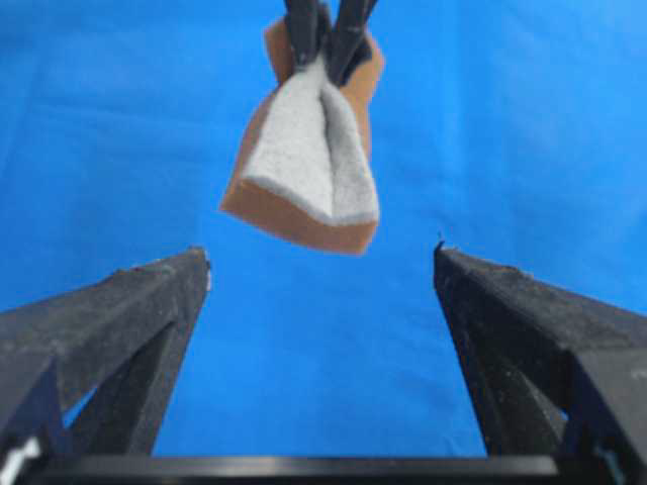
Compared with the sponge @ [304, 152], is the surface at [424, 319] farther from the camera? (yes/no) Yes.
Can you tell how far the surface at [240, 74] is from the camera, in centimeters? 40.3 cm.
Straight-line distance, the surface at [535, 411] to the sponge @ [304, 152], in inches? 4.3 in.
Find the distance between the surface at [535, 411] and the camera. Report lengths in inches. 5.0 in.
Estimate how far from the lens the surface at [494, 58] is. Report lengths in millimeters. 424 mm.
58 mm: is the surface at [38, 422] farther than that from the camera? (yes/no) Yes.
